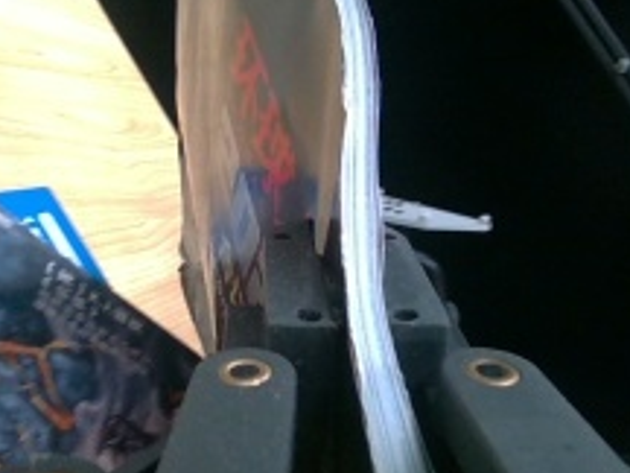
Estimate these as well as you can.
Operator: Looking from the camera, how much further away is point [51, 445] than point [266, 381]?
A: 9.0cm B: 15.5cm
Robot: B
Operator: Work out whether point [59, 237] or point [491, 153] is the more distant one.
A: point [59, 237] B: point [491, 153]
Robot: B
Operator: distance from camera to point [613, 258]?
A: 219.1cm B: 108.5cm
Robot: B
Operator: camera to point [596, 109] distance pls
A: 106.7cm B: 180.5cm C: 305.2cm
Robot: A
